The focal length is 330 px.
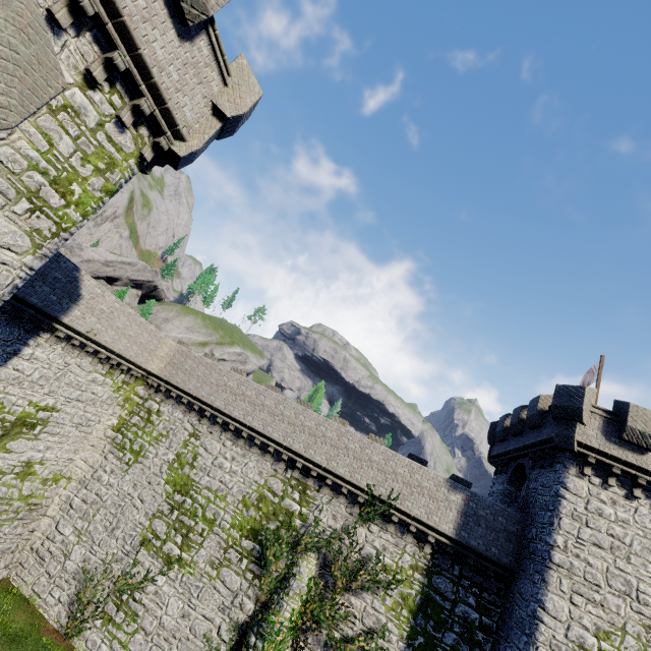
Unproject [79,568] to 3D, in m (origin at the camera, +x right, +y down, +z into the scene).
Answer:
(-13.91, 13.74, 18.44)

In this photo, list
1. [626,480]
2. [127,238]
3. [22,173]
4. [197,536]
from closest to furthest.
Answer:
[22,173], [626,480], [197,536], [127,238]

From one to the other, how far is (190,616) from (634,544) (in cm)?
2121

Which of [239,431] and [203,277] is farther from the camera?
[203,277]

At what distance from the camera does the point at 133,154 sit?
349 inches

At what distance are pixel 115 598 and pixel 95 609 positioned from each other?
3.22 ft

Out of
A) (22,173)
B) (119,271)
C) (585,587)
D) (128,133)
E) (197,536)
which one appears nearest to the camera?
(22,173)

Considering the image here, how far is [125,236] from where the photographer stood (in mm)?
74438

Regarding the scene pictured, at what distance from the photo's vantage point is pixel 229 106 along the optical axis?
10266 millimetres

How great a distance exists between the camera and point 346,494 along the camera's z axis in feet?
61.2

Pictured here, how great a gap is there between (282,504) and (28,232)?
17387 mm

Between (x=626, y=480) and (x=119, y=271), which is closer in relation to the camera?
(x=626, y=480)

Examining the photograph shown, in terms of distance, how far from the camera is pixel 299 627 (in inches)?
635

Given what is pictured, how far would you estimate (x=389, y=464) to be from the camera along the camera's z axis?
18688 mm

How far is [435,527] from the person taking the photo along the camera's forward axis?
55.8 feet

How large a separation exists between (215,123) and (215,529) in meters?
20.0

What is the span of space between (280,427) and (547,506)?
1440cm

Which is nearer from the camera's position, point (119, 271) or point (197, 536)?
point (197, 536)

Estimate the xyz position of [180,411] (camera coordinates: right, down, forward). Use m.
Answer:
(-9.73, 5.77, 21.86)

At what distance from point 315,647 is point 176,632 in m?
7.20

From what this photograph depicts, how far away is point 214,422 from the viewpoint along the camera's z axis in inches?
844

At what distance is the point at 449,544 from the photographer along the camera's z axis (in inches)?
658

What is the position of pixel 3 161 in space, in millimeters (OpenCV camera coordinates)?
(-6518, -3326, 6590)
